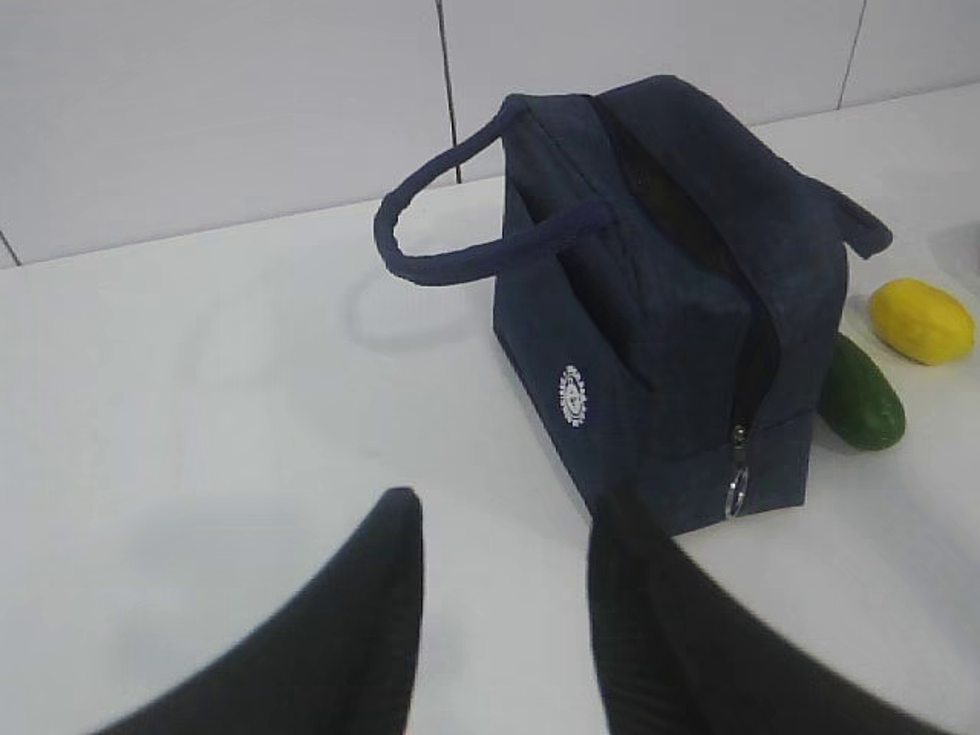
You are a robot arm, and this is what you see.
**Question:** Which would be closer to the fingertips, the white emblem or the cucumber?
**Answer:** white emblem

